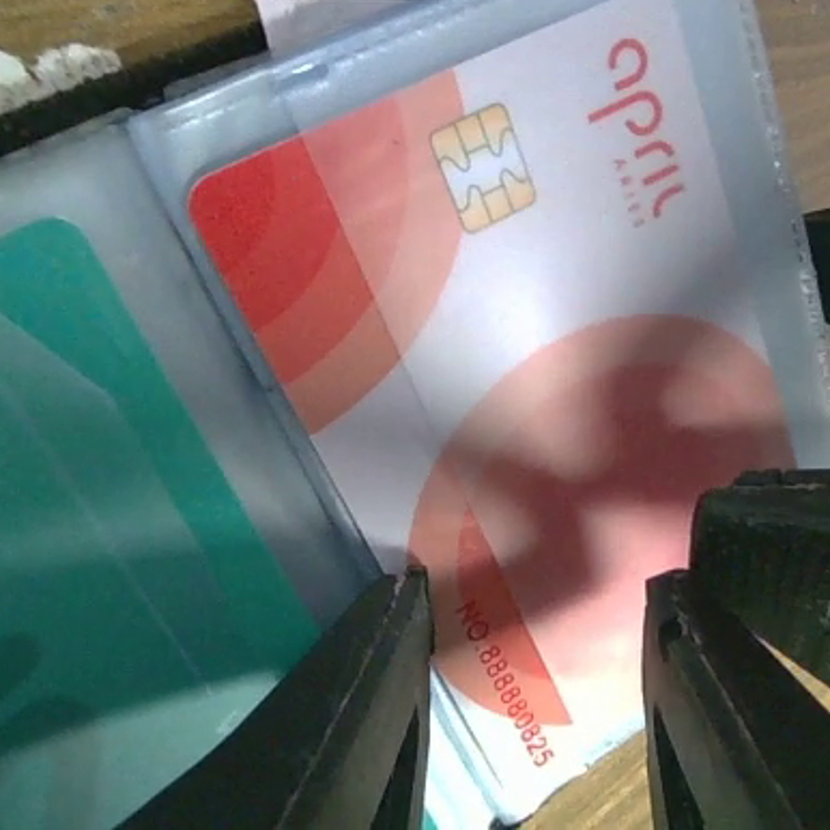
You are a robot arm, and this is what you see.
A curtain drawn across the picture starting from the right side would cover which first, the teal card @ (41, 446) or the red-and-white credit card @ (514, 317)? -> the red-and-white credit card
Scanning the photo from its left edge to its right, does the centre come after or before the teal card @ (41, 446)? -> after
